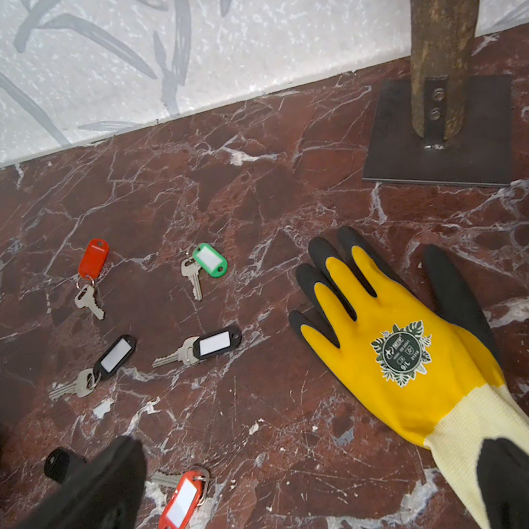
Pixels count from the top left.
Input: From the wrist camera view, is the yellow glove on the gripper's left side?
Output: No
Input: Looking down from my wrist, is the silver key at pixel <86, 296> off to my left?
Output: Yes
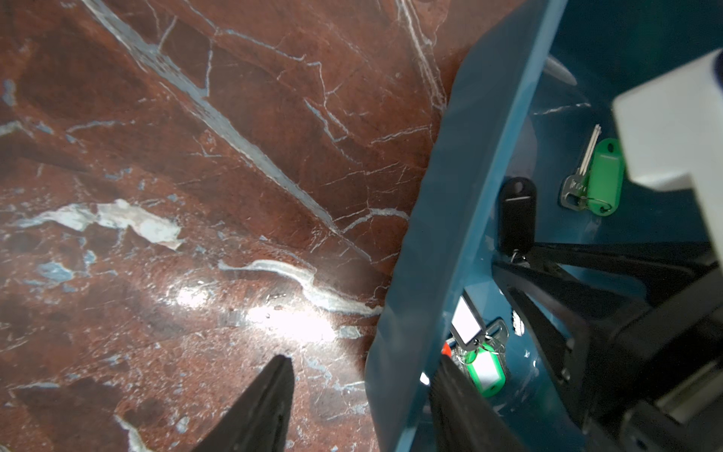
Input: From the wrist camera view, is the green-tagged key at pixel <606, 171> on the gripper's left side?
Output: No
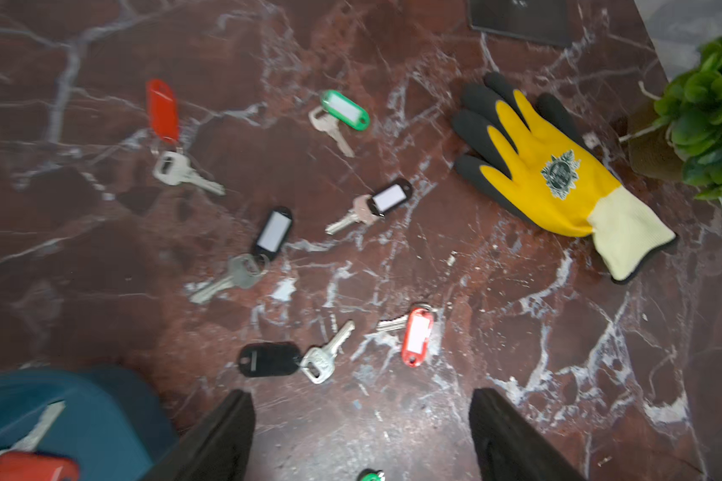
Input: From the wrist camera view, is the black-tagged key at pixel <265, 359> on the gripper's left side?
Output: Yes
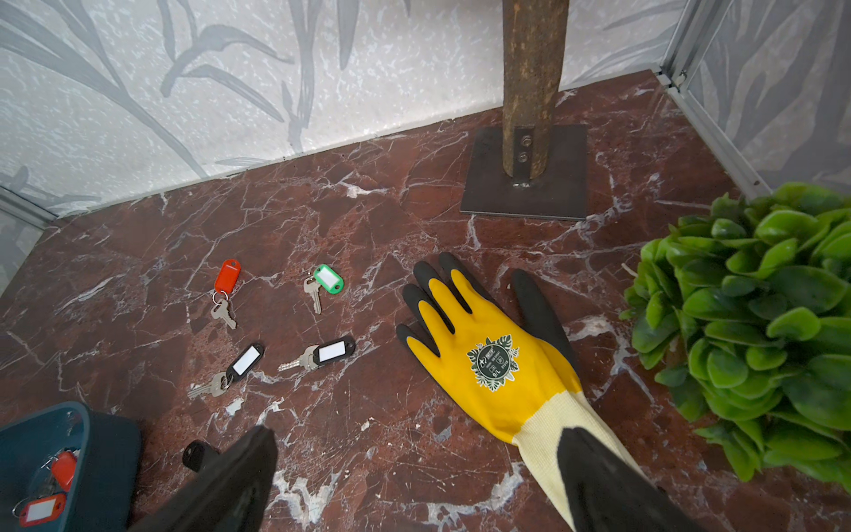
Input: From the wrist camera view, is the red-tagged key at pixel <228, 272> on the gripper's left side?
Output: Yes
